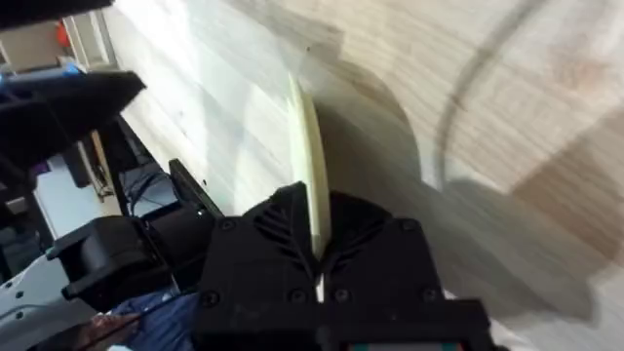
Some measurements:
**What's the range from the camera to the spot at pixel <53, 139>? Give it in mm. Leave out the unit.**
138

**Tell me the distance between the camera and the spot at pixel <486, 74>. Give it in mm. Leave out the unit.**
134

**Work out how far the spot at pixel <288, 208> is from the spot at pixel <486, 74>. Give it in mm. Leave out the unit.**
95

**How far does the spot at pixel <217, 27> lie from the point of view of this shot? Give it in mm. Leave out the unit.**
268

**camera to the spot at pixel <416, 22> distance pls
Give it in mm. Leave out the unit.**
146

**Need depth of the spot at pixel <210, 205> from the camera. Give it in mm. Leave out the unit.**
425

